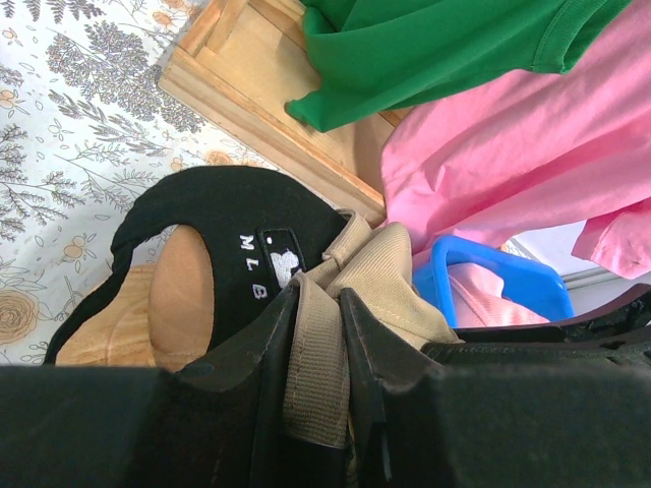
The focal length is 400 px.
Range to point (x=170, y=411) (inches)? 1.6 in
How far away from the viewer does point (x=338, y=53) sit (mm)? 470 mm
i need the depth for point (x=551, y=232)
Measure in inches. 31.9 in
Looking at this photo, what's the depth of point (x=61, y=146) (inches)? 13.4 in
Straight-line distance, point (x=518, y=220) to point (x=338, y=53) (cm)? 28.9 cm
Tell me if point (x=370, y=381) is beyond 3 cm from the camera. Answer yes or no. Yes
